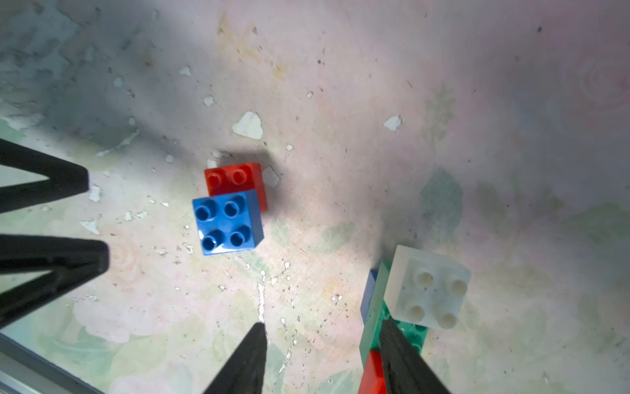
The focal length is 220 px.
- how much sideways and how much vertical for the gripper to target the white square studded brick at [427, 282]
Round it.
- Move 5 centimeters right and 1 centimeter up to align with the white square studded brick at [427, 282].
- Tell me the end-effector-frame translation to the green brick at [414, 331]. Round it.
- It needs 6 centimeters right, 4 centimeters down and 2 centimeters forward.
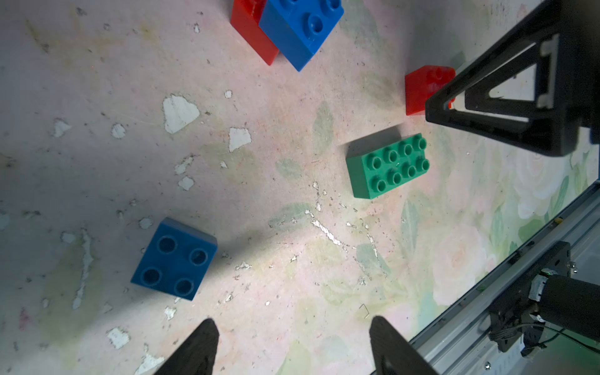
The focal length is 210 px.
- how much sideways and how much vertical for the gripper to target the blue brick at [178, 257]
Round it.
- Move 6 centimeters left and 1 centimeter up to align with the blue brick at [178, 257].
